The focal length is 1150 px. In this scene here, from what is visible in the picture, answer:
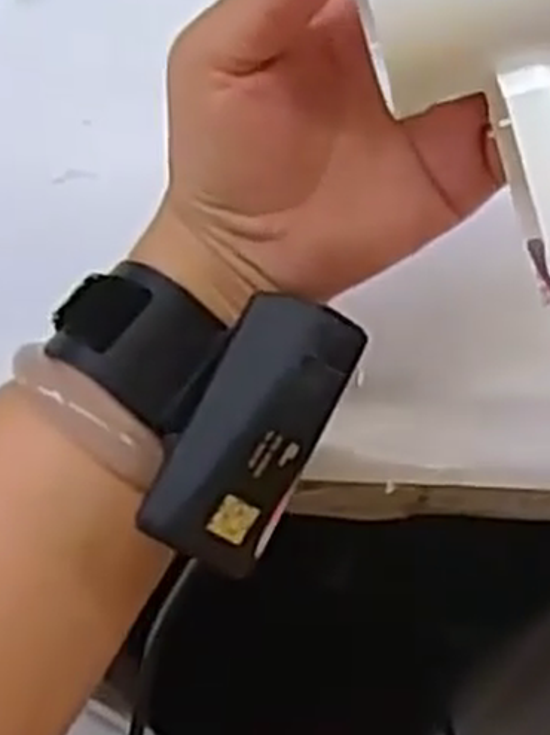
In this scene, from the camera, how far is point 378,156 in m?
0.322

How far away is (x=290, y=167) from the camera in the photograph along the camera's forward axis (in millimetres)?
319

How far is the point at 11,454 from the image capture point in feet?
1.043

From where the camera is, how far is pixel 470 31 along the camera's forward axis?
250mm

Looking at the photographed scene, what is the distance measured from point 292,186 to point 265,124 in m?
0.020

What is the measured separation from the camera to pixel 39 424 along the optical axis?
0.320 meters

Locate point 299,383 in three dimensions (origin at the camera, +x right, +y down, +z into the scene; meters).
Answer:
(0.007, 0.004, 0.296)

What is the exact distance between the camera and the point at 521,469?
1.211 feet

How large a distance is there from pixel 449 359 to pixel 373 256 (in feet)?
0.190

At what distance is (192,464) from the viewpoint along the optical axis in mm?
297

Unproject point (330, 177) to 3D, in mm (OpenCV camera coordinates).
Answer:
(16, -54, 322)

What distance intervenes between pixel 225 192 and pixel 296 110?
31mm

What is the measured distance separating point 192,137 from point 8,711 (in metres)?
0.158

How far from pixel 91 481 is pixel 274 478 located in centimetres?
5.1

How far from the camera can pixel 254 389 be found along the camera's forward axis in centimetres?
29.5

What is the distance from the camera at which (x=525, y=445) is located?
36.7 centimetres

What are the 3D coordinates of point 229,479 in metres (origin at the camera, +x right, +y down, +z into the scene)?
(-0.011, 0.028, 0.296)

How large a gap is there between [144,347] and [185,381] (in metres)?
0.014
